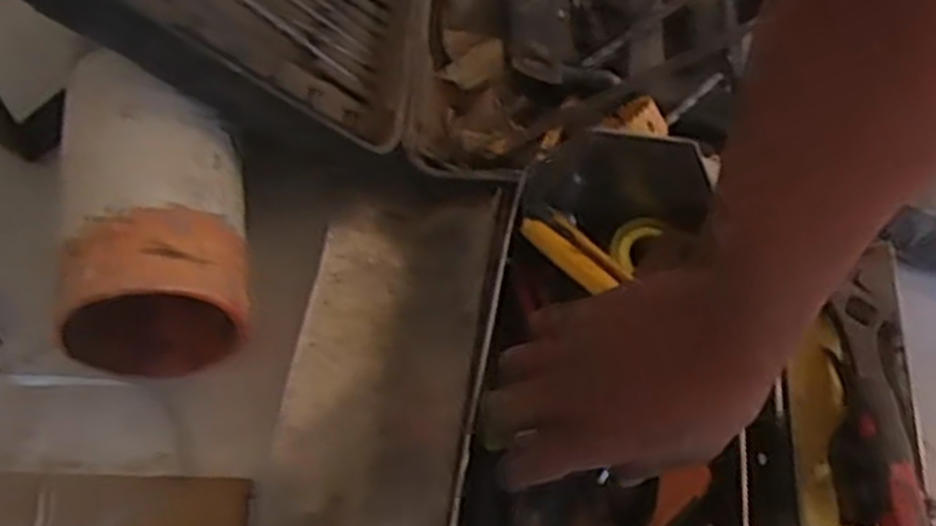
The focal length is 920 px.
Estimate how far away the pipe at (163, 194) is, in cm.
58.7
